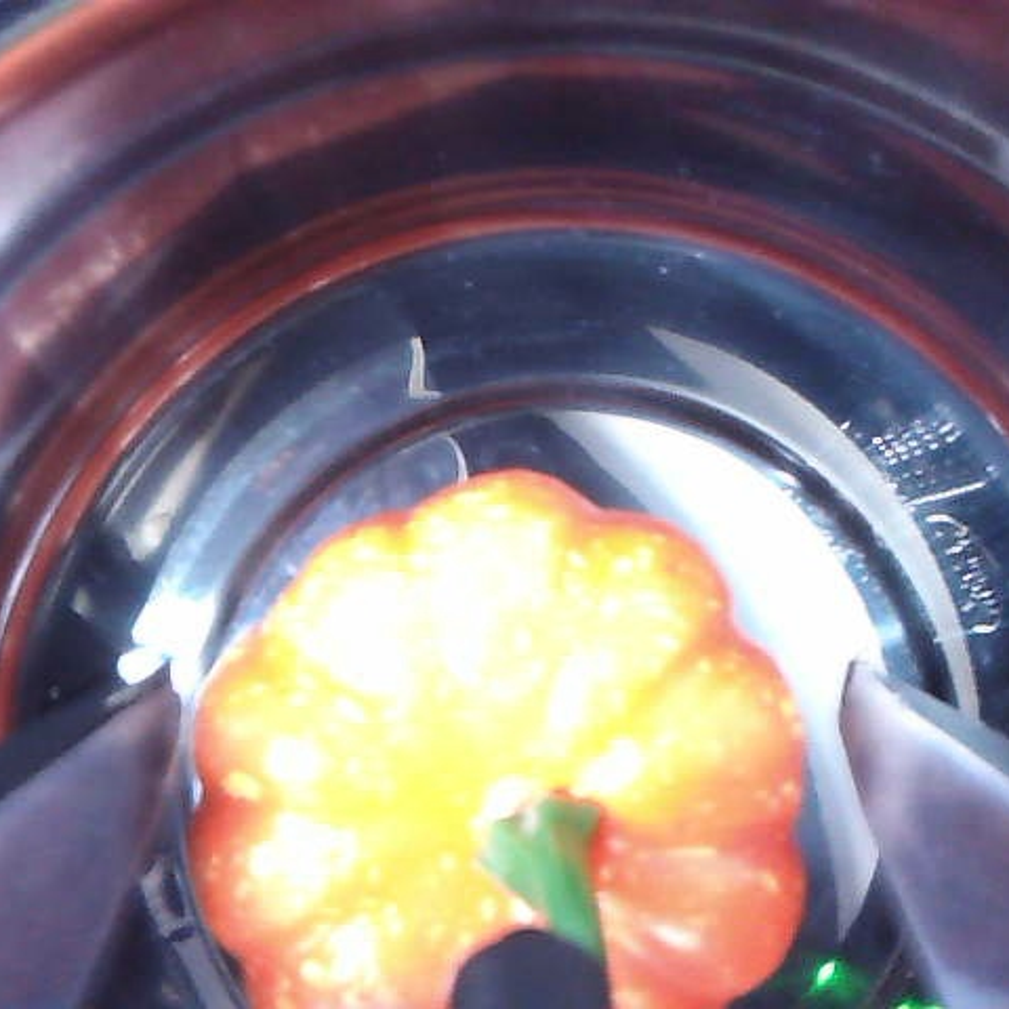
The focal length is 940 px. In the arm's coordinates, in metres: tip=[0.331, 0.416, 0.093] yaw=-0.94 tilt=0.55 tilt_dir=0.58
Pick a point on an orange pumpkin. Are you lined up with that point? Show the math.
Orange pumpkin: pixel (455, 673)
Where the gripper would land: (514, 684)
Error right in the image ≈ -0.007 m
Error up in the image ≈ 0.002 m
Image right, in the arm's axes = (cos(yaw), sin(yaw)) = (cos(-0.94), sin(-0.94)) = (0.590, -0.808)
Image up, in the arm's axes = (-sin(yaw), cos(yaw)) = (0.808, 0.590)
Move = error right × image right + error up × image up = -0.007 × (0.590, -0.808) + 0.002 × (0.808, 0.590) = (-0.003, 0.007) m
Goal = tip + move = (0.331, 0.416) + (-0.003, 0.007) = (0.328, 0.423) m
Length of the move = √((-0.003)² + 0.007²) = 0.008 m
Lined up (within 0.02 m)? 0.008 < 0.02, so yes
